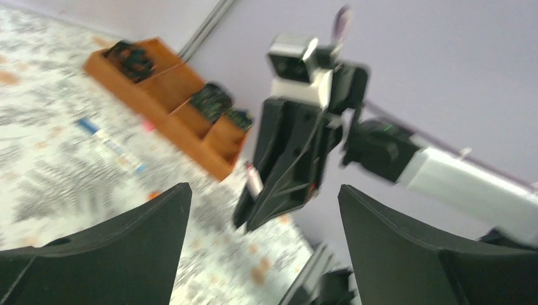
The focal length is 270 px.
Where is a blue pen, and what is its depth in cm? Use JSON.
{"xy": [127, 160], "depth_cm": 45.7}
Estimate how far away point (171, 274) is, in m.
0.119
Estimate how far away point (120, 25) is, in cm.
67.4
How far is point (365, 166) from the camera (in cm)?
32.0
